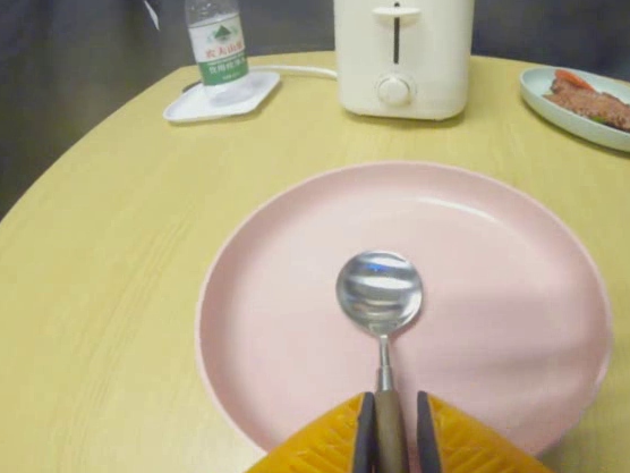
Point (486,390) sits 146mm from the camera.
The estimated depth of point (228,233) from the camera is 267mm.
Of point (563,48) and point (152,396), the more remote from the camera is point (563,48).
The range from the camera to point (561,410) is 121mm.
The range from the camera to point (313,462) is 92mm.
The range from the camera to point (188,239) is 268mm.
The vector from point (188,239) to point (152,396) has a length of 131mm.
